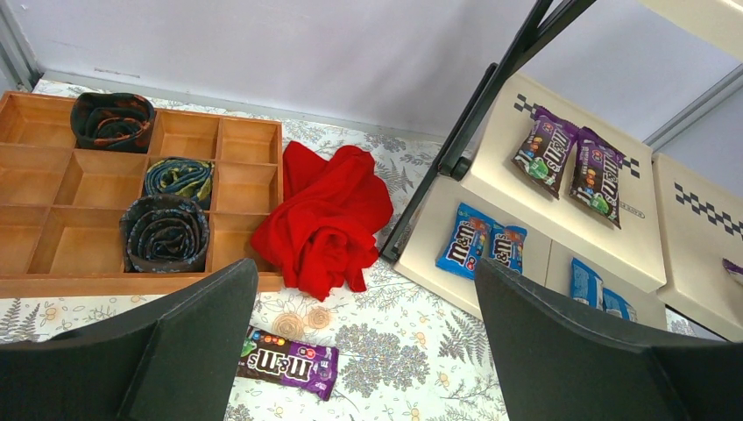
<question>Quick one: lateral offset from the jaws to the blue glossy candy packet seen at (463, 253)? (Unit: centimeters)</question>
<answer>13.4 centimeters to the right</answer>
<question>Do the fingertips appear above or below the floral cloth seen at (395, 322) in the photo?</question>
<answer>Above</answer>
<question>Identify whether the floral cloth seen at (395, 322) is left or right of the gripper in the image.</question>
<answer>Right</answer>
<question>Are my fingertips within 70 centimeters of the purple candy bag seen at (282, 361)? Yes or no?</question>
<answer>Yes</answer>
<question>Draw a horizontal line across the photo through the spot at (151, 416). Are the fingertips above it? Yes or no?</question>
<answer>Yes</answer>
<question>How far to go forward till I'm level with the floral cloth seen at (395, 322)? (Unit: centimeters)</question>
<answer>13.7 centimeters</answer>
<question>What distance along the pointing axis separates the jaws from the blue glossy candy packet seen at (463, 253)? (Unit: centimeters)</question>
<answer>23.0 centimeters</answer>
